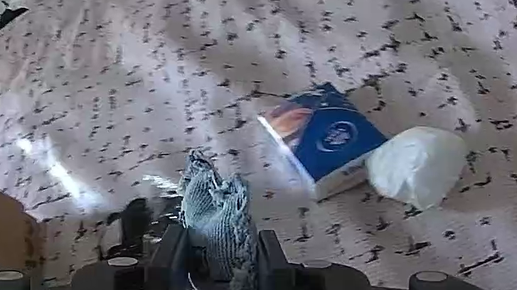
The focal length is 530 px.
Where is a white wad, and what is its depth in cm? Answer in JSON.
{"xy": [417, 166], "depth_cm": 23.4}
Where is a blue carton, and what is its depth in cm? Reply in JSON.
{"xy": [325, 138], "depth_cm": 28.5}
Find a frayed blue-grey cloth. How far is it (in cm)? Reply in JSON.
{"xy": [218, 234], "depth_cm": 12.9}
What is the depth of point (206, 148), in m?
0.369
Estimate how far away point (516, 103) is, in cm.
25.8
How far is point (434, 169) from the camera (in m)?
0.232
